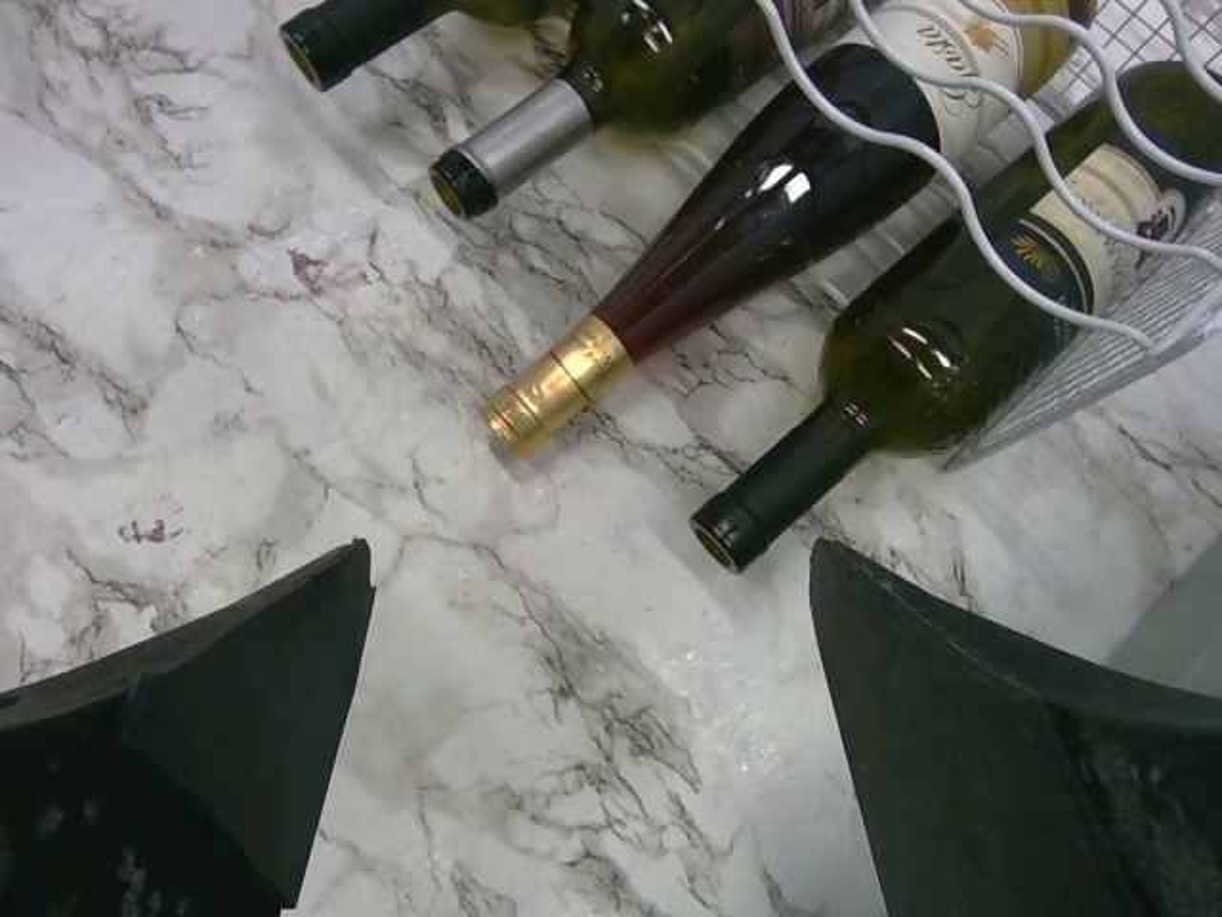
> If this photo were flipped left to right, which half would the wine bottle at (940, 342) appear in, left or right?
left
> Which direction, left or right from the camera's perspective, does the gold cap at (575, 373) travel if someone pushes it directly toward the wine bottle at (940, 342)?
right
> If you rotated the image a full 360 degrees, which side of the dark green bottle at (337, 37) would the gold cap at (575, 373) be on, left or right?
right
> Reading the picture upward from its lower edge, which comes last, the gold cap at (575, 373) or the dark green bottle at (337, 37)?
the dark green bottle
